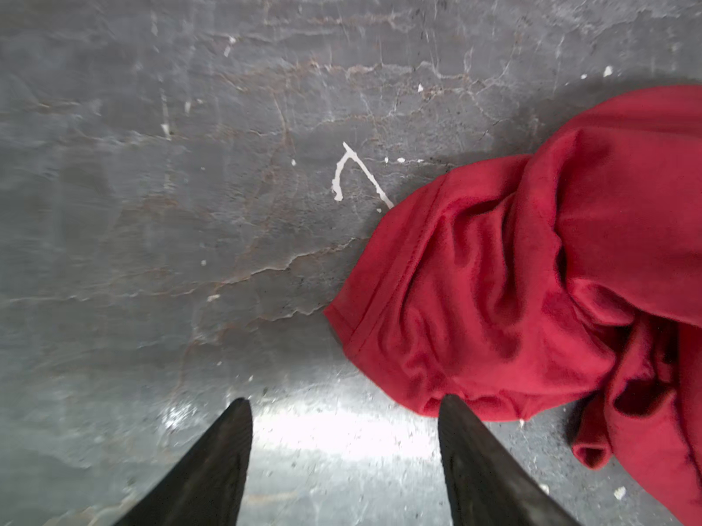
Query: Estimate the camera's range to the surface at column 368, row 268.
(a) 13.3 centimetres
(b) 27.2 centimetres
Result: a
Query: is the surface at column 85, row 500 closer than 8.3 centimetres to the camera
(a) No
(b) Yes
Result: a
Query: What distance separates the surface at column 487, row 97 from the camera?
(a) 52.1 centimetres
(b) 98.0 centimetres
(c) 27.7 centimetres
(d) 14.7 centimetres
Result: d
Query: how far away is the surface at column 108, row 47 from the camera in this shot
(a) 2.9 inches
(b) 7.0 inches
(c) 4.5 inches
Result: c
